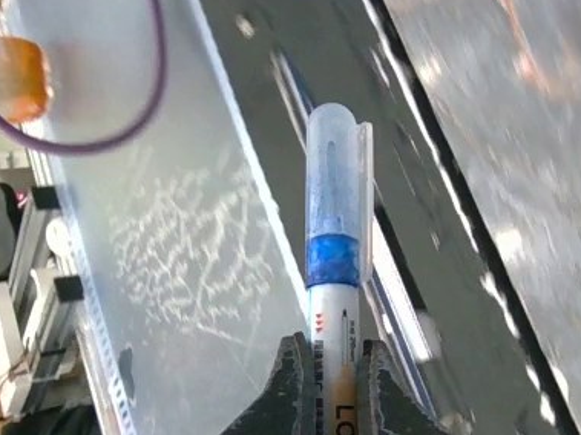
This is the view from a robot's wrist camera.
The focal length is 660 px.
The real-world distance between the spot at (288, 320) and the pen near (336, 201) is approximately 9.0 inches.
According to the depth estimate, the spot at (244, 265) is 15.7 inches from the camera.
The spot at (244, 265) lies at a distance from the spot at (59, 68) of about 15.1 inches.
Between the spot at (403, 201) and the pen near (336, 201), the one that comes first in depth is the pen near (336, 201).
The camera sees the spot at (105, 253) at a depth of 24.5 inches.
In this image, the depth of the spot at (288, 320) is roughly 14.2 inches.
